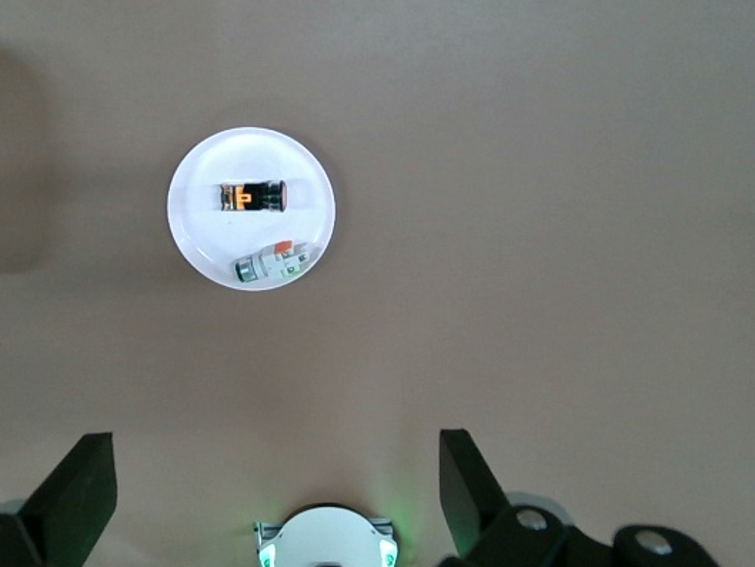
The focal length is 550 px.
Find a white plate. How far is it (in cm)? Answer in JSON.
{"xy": [213, 237], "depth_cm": 63.0}
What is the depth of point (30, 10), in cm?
56.7
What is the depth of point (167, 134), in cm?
60.4
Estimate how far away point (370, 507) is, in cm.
74.3
